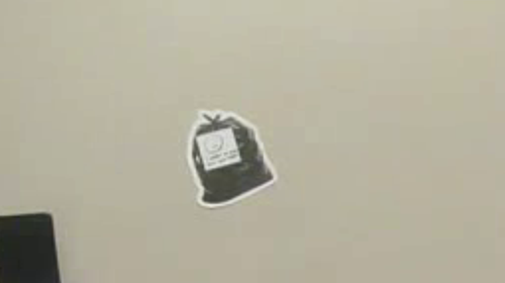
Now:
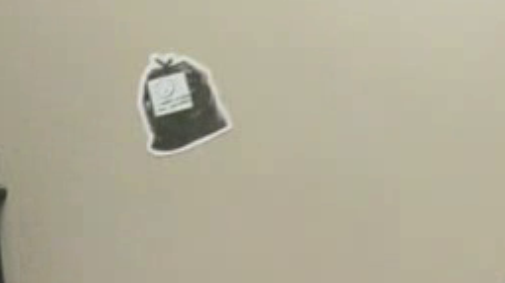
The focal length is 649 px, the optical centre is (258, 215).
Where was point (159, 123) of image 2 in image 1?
[209, 177]
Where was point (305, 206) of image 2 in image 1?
[338, 241]
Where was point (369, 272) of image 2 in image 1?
out of view
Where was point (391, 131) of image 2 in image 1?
[406, 178]
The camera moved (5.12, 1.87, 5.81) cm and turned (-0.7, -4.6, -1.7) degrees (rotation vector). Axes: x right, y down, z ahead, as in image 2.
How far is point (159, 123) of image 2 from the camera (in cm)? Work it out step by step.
Same point in image 1: (209, 177)
Lens distortion: too large to triangulate
Depth: about 29.8 cm
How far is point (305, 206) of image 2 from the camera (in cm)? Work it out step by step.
Same point in image 1: (338, 241)
Lens distortion: small
Corrected for the turn = (338, 241) rotated by (0.7, 4.6, 1.7) degrees = (391, 237)
Parallax in x = 391 - 305 = 86 px
Pixels from centre = 391 - 258 = 133 px
Depth = (focal length * move right - pixels from centre * move ahead) / parallax = (649 * 5.12 - 133 * 5.81) / 86 = (3322.88 - 772.73) / 86 = 2550.15 / 86 = 29.7 cm
